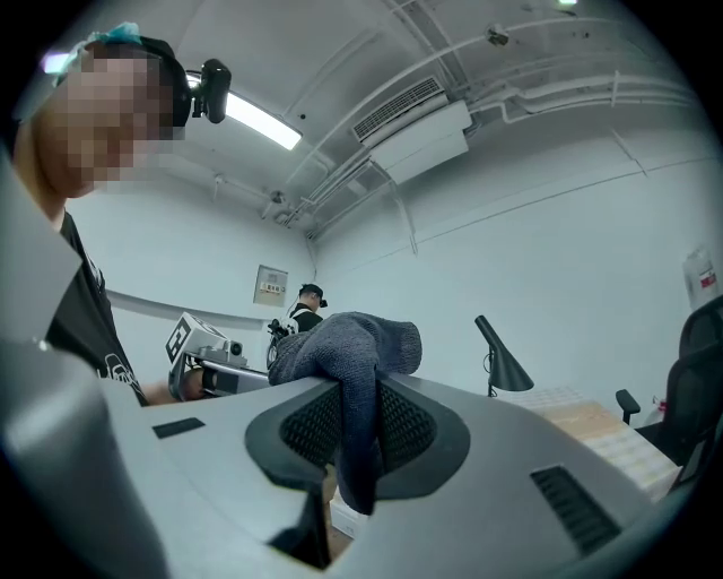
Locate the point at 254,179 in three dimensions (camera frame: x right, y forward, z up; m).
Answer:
(-1.492, 1.972, 1.545)

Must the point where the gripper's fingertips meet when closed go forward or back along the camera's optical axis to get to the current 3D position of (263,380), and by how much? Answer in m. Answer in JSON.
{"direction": "forward", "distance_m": 0.033}

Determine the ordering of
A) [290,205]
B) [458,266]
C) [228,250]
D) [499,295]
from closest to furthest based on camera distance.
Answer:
1. [499,295]
2. [458,266]
3. [228,250]
4. [290,205]

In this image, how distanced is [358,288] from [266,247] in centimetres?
160.8

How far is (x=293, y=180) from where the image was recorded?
2138 millimetres

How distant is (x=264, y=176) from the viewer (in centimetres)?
200.4

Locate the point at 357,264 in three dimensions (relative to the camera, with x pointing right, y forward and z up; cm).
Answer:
(-2.3, 228.6, 31.5)

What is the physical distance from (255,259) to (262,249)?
0.208 metres

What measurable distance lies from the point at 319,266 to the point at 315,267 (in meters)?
0.118

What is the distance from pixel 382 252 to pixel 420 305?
817mm

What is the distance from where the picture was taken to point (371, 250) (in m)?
2.164

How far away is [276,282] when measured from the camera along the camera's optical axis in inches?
97.42

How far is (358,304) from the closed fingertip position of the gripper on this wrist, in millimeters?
2007

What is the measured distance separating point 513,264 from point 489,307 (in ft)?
1.288

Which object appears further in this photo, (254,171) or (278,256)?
(278,256)

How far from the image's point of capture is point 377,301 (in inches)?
75.67

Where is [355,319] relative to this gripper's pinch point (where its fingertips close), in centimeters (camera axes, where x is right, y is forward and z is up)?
(0.4, 0.9, 3.1)

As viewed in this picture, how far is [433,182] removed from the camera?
1732 millimetres

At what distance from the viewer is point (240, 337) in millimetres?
1960

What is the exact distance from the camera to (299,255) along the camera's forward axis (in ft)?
9.455

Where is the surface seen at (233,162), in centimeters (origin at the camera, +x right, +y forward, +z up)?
(-170.4, 168.0, 169.4)

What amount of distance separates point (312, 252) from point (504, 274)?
287.6cm

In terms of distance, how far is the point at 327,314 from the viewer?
2.508m

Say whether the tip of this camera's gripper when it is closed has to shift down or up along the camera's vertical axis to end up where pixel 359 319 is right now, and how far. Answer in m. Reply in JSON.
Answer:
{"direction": "up", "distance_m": 0.031}

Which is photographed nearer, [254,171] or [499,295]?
[499,295]

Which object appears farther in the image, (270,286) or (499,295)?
(270,286)

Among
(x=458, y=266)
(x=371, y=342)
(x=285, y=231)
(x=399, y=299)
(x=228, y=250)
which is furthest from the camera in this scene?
(x=285, y=231)
